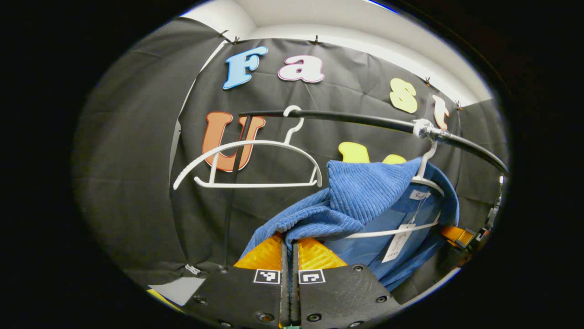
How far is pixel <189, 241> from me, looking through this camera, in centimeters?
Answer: Approximately 65.1cm.
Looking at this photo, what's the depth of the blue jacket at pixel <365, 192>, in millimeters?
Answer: It's 110mm away.
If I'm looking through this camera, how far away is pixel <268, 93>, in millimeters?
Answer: I'd say 541mm.
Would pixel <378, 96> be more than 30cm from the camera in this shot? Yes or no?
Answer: yes
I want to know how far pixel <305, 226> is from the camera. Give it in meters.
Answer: Its depth is about 0.113m.
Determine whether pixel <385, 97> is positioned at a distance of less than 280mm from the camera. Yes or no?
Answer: no
